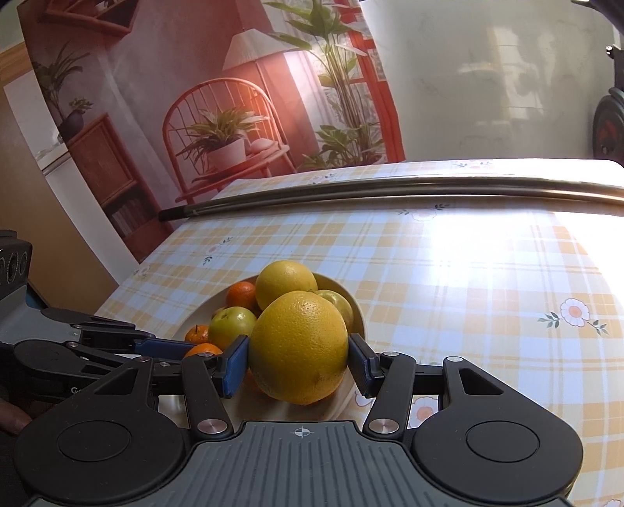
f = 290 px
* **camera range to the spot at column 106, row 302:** 46.8 centimeters
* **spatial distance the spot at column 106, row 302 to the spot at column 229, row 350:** 48.7 centimeters
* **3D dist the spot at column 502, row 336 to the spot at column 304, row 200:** 35.9 centimeters
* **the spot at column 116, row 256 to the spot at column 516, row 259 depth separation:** 84.0 centimeters
